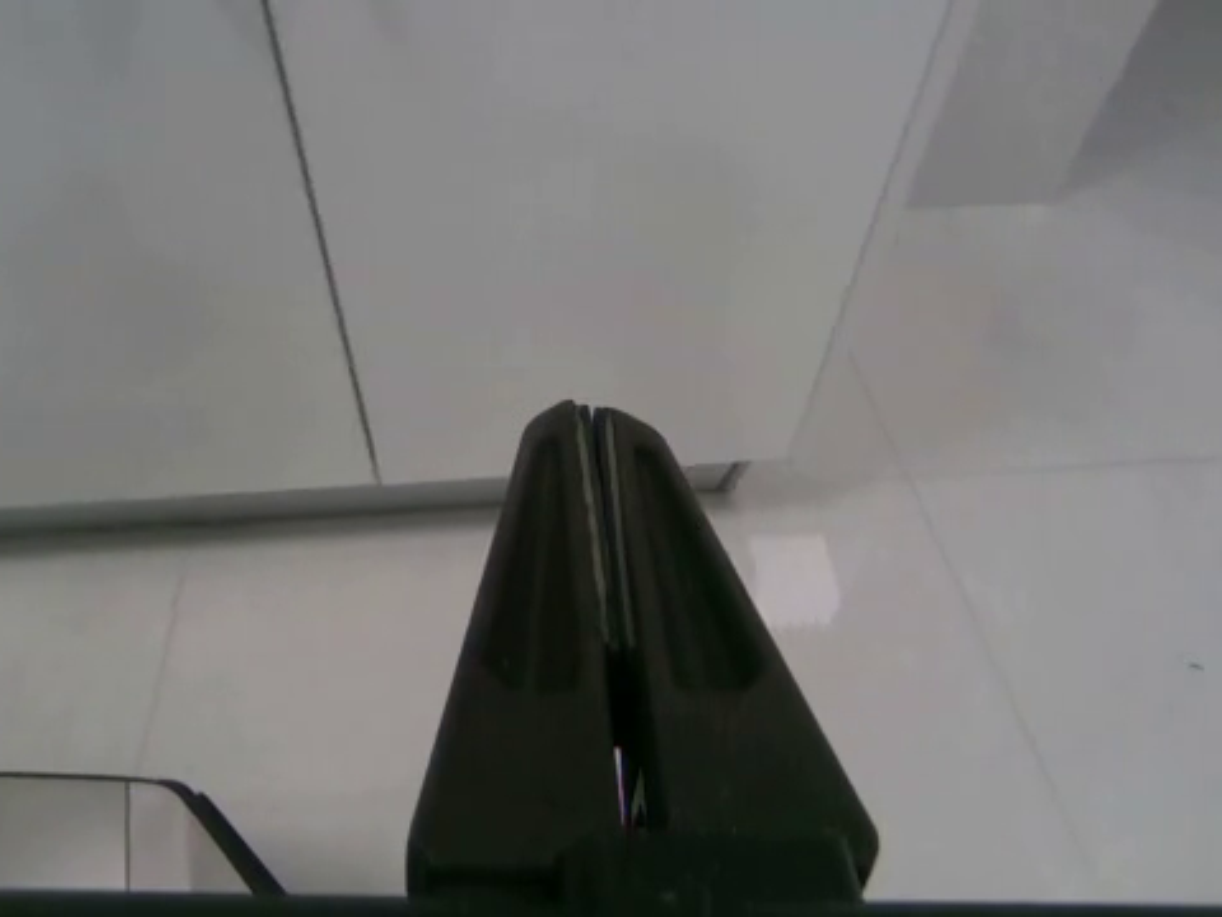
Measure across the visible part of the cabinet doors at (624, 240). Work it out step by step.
Actual size ≈ 39.4 cm
Endpoints: (329, 240), (864, 240)
Size in pixels = 864 - 329 = 535 px
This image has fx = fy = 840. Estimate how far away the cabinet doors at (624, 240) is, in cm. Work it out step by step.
Depth = focal length * actual size / size in pixels = 840 * 39.4 / 535 = 61.9 cm
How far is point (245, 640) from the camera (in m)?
0.794
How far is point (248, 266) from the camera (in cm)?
58.9
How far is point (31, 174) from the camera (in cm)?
51.7
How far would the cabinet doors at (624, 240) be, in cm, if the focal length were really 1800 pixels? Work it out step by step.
Depth = focal length * actual size / size in pixels = 1800 * 39.4 / 535 = 132.6 cm
